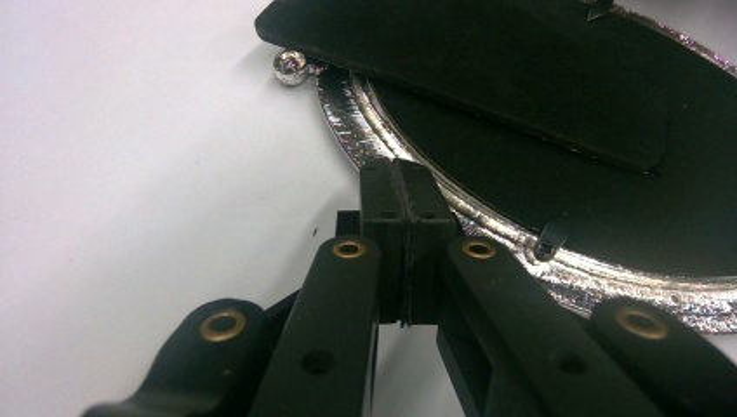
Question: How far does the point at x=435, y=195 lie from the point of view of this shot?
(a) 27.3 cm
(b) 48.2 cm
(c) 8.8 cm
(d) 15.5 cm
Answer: c

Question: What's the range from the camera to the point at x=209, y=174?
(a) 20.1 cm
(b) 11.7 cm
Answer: b

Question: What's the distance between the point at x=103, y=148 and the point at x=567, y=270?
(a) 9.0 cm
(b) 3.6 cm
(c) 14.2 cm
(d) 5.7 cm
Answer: c

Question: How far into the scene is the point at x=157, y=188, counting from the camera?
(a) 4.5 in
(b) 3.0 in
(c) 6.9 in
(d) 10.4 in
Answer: a

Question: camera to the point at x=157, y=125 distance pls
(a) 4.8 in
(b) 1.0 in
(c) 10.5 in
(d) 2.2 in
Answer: a

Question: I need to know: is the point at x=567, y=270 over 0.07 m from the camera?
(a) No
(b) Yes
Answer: b

